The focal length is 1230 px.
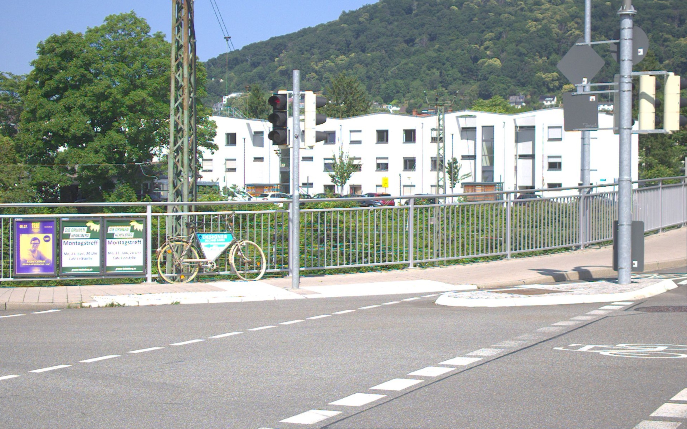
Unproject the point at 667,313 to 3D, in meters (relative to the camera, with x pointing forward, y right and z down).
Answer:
(15.13, 4.02, 1.26)

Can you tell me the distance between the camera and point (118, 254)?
19.6 m

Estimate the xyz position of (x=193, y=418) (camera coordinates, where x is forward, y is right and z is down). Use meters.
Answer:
(8.29, -1.00, 1.40)

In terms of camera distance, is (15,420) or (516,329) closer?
(15,420)

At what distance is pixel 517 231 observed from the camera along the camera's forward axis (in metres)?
23.4

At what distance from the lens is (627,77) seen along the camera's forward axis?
18.4 metres

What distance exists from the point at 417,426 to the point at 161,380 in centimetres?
280

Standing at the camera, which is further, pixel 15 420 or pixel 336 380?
pixel 336 380

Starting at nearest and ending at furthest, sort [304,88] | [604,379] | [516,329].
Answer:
1. [604,379]
2. [516,329]
3. [304,88]

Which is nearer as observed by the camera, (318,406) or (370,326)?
(318,406)

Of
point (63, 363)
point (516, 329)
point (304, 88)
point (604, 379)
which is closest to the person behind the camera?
point (604, 379)

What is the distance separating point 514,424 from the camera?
7.85m

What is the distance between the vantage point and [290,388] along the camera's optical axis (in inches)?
374

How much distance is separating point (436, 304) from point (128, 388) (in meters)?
7.55

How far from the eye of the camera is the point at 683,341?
39.7 feet

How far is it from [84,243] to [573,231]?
10.2 metres

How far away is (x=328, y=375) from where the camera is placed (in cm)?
999

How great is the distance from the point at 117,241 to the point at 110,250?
0.18 m

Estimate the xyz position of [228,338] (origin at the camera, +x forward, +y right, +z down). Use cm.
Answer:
(1288, -118, 133)

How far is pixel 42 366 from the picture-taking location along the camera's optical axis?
10684 millimetres

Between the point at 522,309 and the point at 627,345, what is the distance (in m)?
3.89

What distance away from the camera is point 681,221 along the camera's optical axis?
30194 mm

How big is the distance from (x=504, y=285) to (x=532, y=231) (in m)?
4.17
